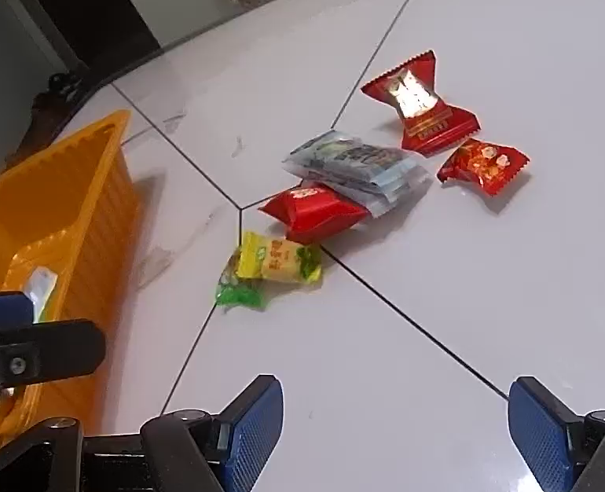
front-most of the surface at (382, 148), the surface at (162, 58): surface at (382, 148)
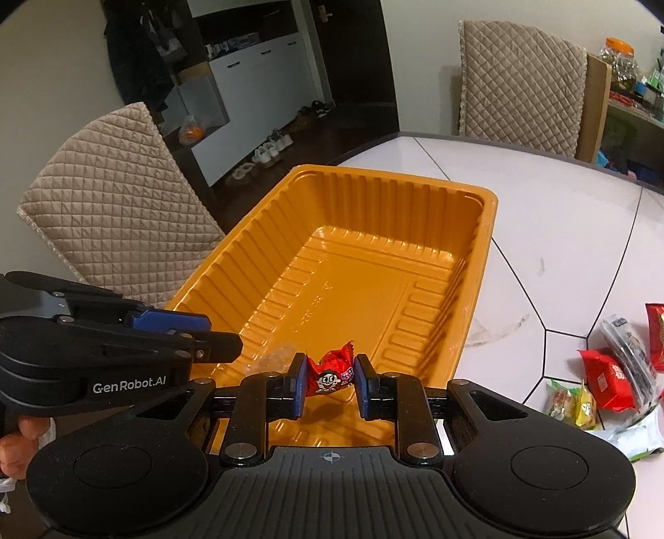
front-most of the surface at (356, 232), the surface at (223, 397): surface at (223, 397)
